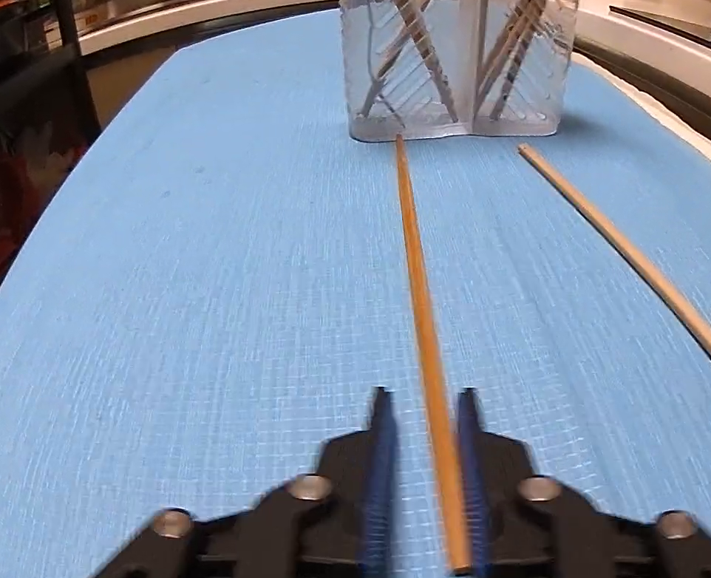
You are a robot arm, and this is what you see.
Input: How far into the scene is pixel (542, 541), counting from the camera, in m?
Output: About 0.062 m.
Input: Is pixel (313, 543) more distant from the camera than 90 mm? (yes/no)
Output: No
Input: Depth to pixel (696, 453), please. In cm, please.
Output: That's 10.2 cm.
